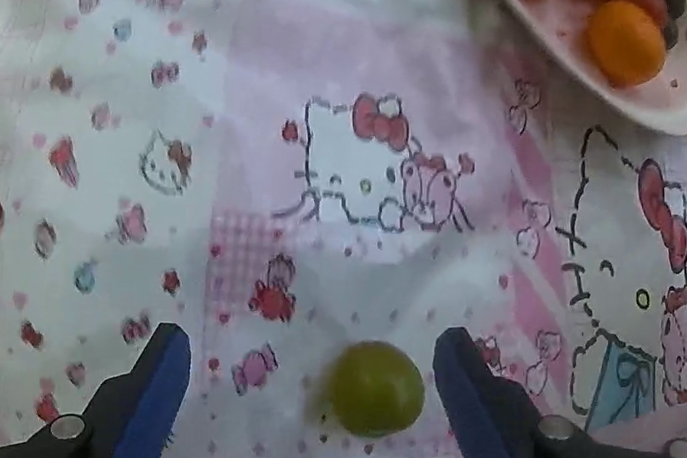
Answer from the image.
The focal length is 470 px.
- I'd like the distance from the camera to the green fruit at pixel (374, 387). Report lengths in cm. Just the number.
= 13.7
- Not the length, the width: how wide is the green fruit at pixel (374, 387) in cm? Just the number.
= 3.0
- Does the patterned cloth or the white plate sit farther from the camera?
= white plate
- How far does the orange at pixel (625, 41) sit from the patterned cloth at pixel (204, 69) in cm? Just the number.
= 18.9
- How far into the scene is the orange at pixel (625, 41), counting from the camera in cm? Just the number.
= 17.7
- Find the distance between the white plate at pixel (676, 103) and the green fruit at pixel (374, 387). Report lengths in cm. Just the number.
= 21.6
